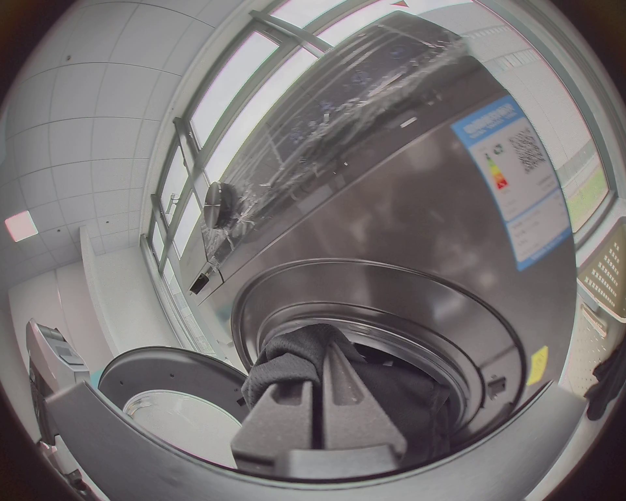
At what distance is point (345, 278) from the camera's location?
152mm

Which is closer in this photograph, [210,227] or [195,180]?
[210,227]

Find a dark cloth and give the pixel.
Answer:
(606,385)

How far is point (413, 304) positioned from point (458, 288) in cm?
3.9

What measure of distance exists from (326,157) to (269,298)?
177mm

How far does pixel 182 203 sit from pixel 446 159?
94.90 inches

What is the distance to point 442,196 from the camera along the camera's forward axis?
9.3 centimetres

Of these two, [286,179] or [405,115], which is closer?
[405,115]

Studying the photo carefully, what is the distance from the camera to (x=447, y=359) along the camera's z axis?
4.62 inches

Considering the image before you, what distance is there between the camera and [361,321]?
154 millimetres

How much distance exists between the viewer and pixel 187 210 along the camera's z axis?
68.11 inches

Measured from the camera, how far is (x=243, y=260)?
201 mm

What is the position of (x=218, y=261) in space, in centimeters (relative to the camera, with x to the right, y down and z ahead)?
(-13.8, 1.7, 22.8)

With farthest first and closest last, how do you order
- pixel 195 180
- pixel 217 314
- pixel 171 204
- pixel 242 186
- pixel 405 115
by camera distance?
pixel 171 204
pixel 195 180
pixel 217 314
pixel 242 186
pixel 405 115

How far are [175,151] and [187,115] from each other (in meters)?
0.52

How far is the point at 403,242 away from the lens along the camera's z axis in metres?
0.12

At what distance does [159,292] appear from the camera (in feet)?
7.81

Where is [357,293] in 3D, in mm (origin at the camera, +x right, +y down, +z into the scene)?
(40, 40, 151)
